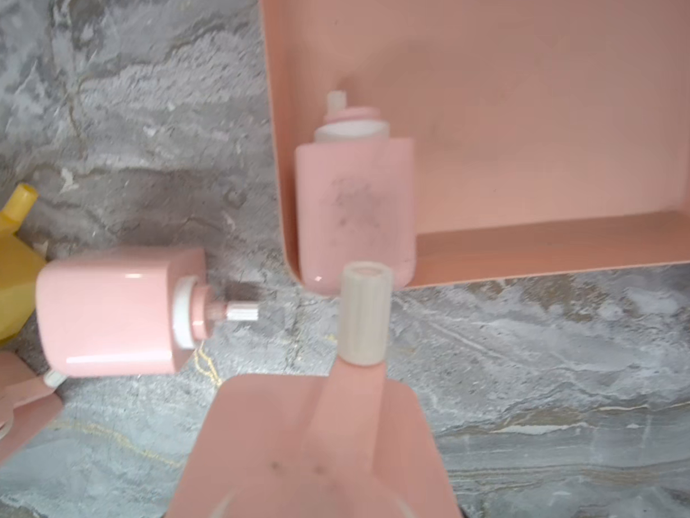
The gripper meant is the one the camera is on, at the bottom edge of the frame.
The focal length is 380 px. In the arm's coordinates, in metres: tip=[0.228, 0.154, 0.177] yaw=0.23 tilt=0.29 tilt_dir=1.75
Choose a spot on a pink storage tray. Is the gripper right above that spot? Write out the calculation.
Pink storage tray: pixel (555, 137)
Spot straight below the gripper: (313, 329)
Error right in the image ~ 0.153 m
Error up in the image ~ 0.120 m
Image right, in the arm's axes = (cos(yaw), sin(yaw)) = (cos(0.23), sin(0.23)) = (0.974, 0.228)
Image up, in the arm's axes = (-sin(yaw), cos(yaw)) = (-0.228, 0.974)
Move = error right * image right + error up * image up = 0.153 * (0.974, 0.228) + 0.120 * (-0.228, 0.974) = (0.122, 0.152) m
Target = tip + move = (0.228, 0.154) + (0.122, 0.152) = (0.350, 0.306) m
Distance to move = sqrt(0.122**2 + 0.152**2) = 0.195 m
Lined up (within 0.02 m)? 0.195 >= 0.02, so no
